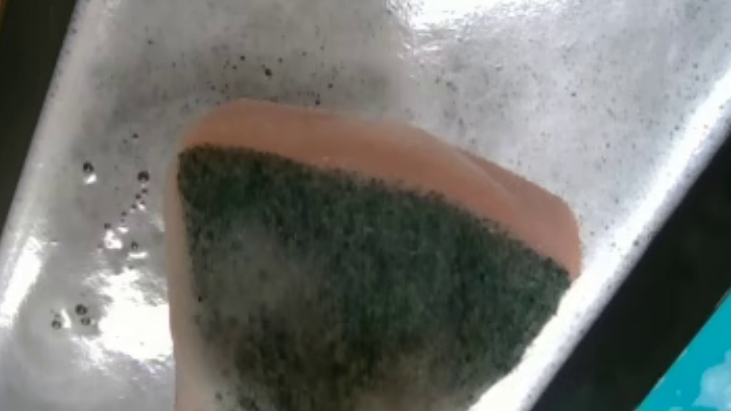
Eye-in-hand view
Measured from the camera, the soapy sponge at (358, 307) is 91mm away.
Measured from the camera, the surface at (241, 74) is 186mm away.
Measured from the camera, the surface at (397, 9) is 182mm away.
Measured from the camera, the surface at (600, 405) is 200mm away.
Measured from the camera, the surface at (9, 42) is 152mm away.
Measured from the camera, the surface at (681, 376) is 229mm away.
